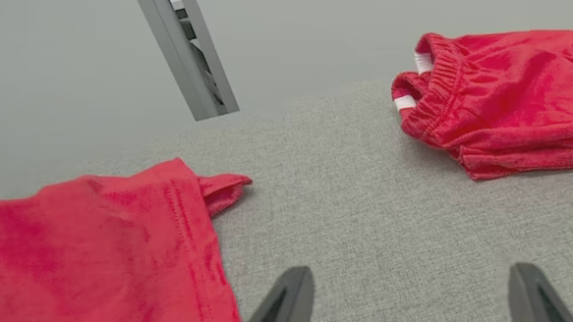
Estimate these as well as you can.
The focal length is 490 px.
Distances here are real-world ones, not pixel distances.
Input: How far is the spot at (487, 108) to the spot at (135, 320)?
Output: They're about 20.0 centimetres apart.
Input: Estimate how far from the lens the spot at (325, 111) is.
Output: Depth: 39.8 centimetres.
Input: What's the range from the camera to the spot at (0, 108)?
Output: Approximately 75.5 centimetres.
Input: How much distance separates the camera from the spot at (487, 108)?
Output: Its depth is about 25.5 centimetres.
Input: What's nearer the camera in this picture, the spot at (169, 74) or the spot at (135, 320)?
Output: The spot at (135, 320) is in front.
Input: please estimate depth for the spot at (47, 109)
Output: Around 75.8 centimetres.
